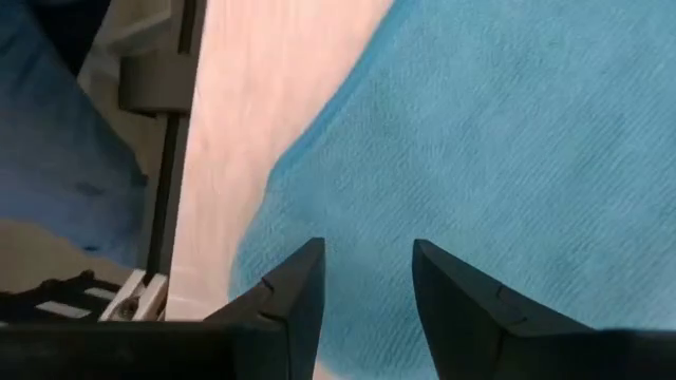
In this picture, the towel at (x=487, y=144) is left of the gripper or right? Reply in plain English.
Right, I think.
Tell me whether the jaws would still fall short of the towel at (x=487, y=144) once pushed 5.3 cm along their axis.
No
how much up/down does the arm need to go, in the gripper's own frame, to face the towel at (x=487, y=144) straight on
[cm] Reply in plain English.
I'd say 3 cm up.
